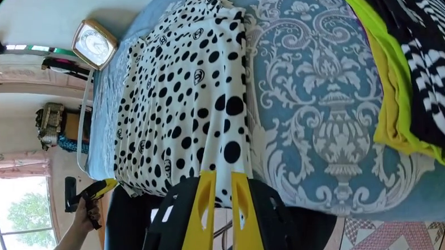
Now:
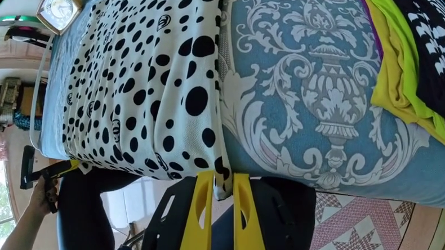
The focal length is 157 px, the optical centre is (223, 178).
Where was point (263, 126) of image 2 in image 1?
[283, 170]
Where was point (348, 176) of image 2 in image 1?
[356, 206]
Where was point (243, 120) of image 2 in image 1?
[268, 166]
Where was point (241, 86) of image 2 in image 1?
[266, 139]
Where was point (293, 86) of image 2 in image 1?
[306, 136]
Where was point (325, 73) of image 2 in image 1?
[333, 120]
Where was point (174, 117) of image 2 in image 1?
[216, 162]
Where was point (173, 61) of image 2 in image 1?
[212, 115]
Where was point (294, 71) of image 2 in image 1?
[307, 122]
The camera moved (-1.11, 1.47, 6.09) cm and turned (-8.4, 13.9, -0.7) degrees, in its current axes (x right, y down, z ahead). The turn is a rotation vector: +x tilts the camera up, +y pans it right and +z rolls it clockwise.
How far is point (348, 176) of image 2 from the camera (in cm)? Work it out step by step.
In image 1: (356, 206)
Lens distortion: too large to triangulate
Depth by eye ≈ 15.0 cm
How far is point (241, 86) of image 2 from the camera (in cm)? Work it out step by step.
In image 1: (266, 139)
Lens distortion: too large to triangulate
Depth by eye ≈ 16.7 cm
